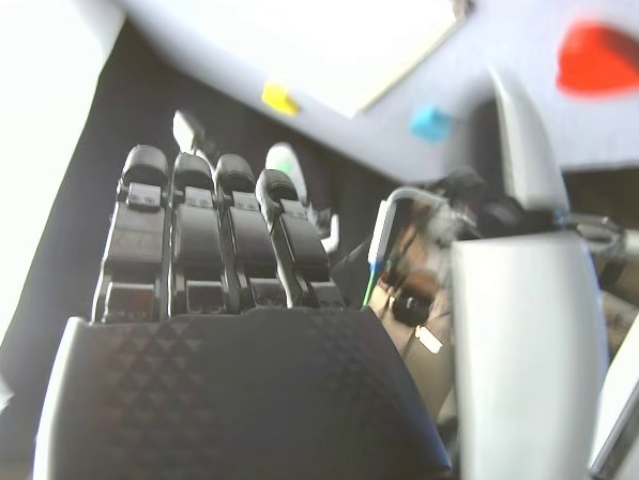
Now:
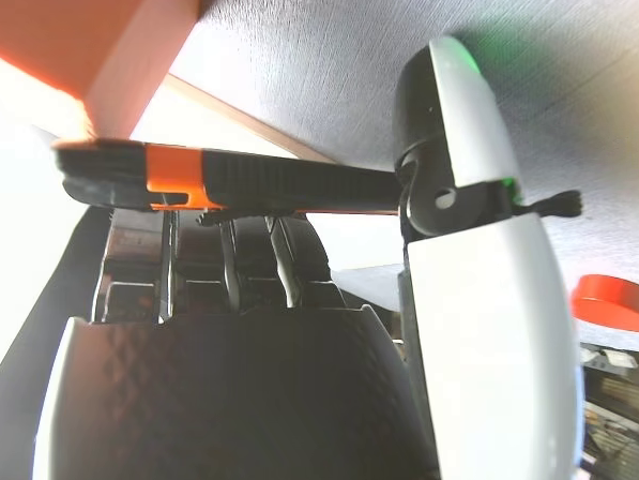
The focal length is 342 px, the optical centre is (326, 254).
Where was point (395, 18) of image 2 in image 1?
out of view
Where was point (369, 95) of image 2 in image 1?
out of view
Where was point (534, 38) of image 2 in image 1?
out of view
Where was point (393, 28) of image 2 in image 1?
out of view
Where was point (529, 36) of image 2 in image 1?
out of view
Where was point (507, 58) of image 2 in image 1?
out of view
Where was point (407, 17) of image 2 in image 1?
out of view
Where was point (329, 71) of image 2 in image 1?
out of view
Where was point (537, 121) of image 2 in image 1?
out of view
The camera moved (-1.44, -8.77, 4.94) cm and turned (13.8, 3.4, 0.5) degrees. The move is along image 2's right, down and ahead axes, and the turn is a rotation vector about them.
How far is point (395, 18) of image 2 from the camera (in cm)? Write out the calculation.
Match in image 1: out of view, so can't triangulate
Depth ≈ 9.0 cm
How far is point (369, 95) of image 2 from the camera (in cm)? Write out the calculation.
Match in image 1: out of view, so can't triangulate
Depth ≈ 12.4 cm
